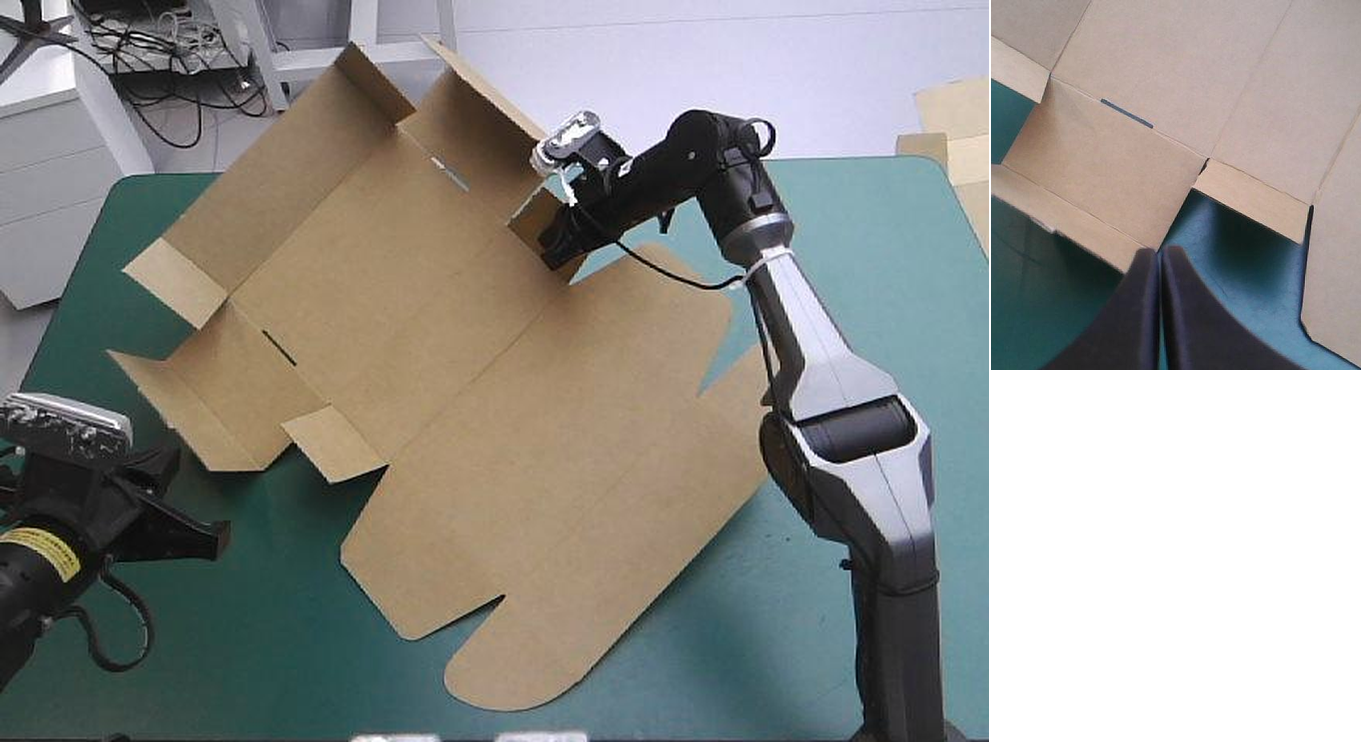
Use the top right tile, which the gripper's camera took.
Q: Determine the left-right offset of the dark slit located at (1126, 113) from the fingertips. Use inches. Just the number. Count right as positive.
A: -1.0
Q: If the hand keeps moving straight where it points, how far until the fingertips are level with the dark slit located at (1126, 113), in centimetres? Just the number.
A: 28.2
